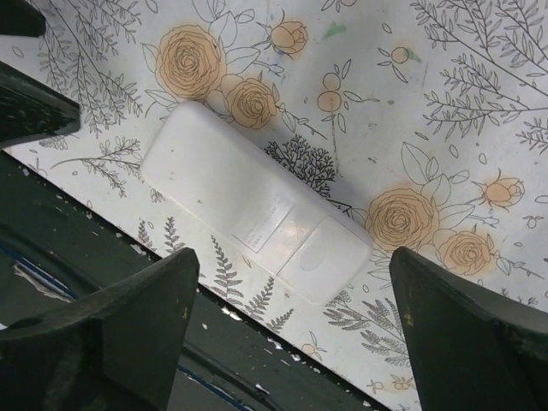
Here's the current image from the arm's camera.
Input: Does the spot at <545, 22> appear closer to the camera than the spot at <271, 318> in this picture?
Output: yes
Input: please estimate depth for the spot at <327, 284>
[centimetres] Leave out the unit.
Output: 20.8
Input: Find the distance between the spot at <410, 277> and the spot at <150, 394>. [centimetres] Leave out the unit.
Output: 8.7
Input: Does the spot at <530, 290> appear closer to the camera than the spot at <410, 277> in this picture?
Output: no
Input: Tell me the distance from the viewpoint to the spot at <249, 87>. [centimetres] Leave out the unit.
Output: 20.5
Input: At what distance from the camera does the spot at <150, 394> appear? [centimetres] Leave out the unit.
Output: 10.5
